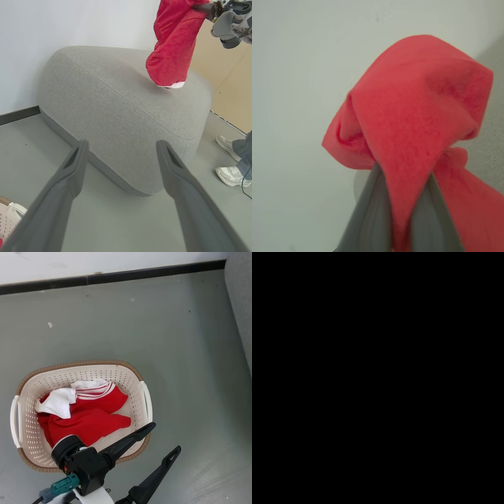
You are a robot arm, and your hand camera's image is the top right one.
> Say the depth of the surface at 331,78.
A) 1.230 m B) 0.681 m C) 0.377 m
C
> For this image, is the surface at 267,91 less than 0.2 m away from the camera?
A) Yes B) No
B
